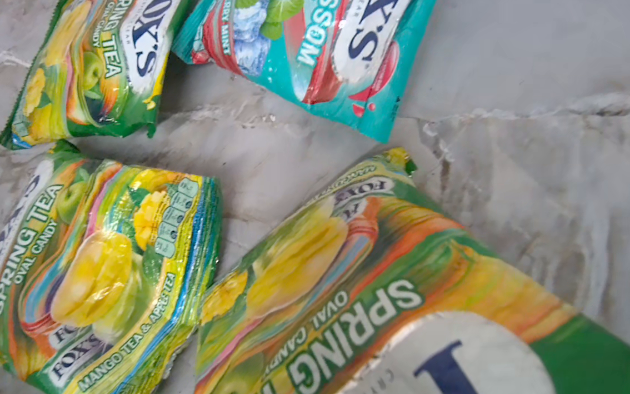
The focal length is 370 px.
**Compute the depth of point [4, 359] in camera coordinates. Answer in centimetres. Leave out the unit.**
20.1

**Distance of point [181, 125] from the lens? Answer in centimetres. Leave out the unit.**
25.5

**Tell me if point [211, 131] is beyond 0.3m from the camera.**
Nope.

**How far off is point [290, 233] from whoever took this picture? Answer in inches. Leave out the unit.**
6.3

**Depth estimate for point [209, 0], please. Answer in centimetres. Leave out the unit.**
24.4

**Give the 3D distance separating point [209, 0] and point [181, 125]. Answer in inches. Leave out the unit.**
3.0

